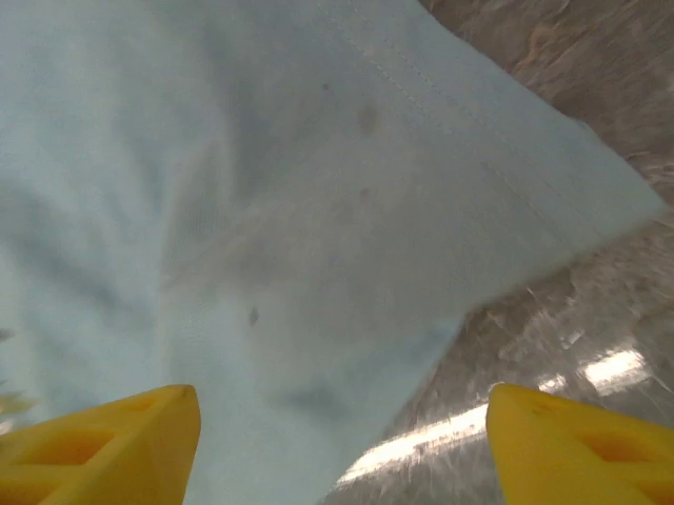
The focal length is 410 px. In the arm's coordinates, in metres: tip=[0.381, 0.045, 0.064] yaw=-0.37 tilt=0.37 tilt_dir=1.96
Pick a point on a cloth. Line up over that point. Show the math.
Cloth: at (265, 200)
Where the gripper would land: (377, 331)
Error right in the picture ~ -0.037 m
Error up in the picture ~ 0.043 m
Picture right, in the arm's axes = (cos(yaw), sin(yaw)) = (cos(-0.37), sin(-0.37)) = (0.932, -0.362)
Picture up, in the arm's axes = (-sin(yaw), cos(yaw)) = (0.362, 0.932)
Move = error right * picture right + error up * picture up = -0.037 * (0.932, -0.362) + 0.043 * (0.362, 0.932) = (-0.019, 0.053) m
Goal = tip + move = (0.381, 0.045) + (-0.019, 0.053) = (0.362, 0.098) m
Length of the move = sqrt((-0.019)**2 + 0.053**2) = 0.056 m
Lined up already (within 0.02 m)? 0.056 >= 0.02, so no
